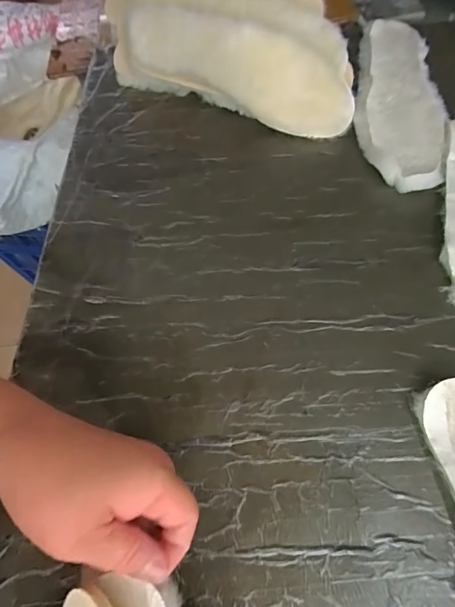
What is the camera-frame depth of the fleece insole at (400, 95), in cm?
47.9
